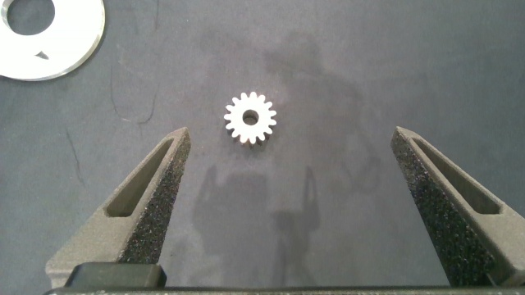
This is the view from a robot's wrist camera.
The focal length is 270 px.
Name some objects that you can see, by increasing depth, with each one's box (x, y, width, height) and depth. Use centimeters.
1. silver metal ring: [0, 0, 105, 80], 27.1 cm
2. small white gear: [224, 92, 52, 52], 27.6 cm

